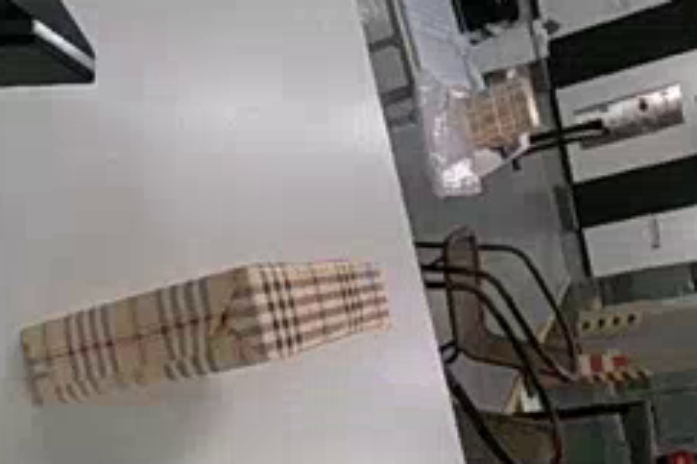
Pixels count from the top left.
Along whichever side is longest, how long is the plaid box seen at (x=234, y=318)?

approximately 5.3 inches

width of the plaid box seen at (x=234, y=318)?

approximately 1.1 inches

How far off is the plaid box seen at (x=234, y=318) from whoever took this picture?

approximately 7.3 inches

